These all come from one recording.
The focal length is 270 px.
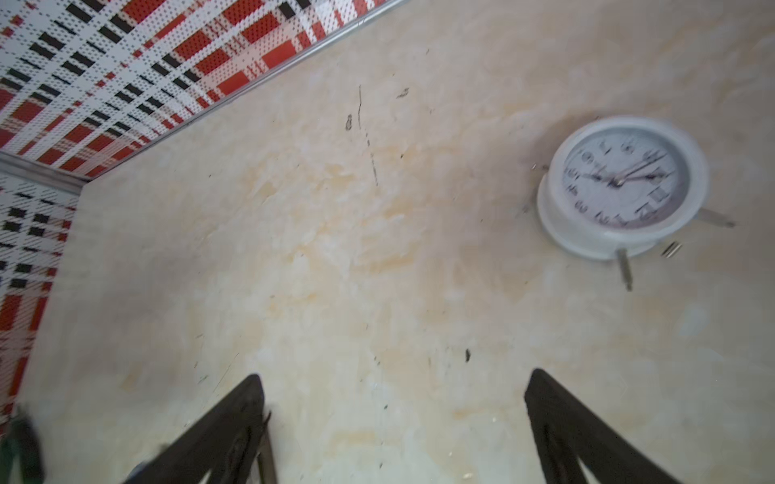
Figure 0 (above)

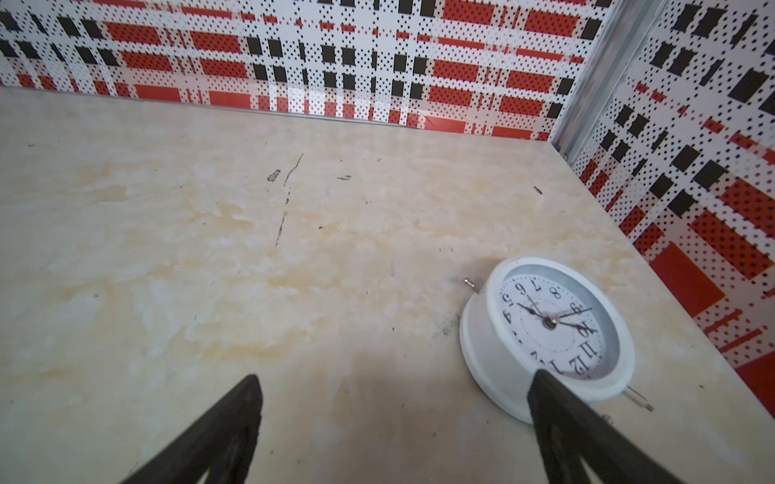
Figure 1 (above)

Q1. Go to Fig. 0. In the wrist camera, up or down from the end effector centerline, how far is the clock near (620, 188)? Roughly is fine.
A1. 3 cm up

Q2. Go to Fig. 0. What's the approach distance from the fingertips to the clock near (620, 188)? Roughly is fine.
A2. 11 cm

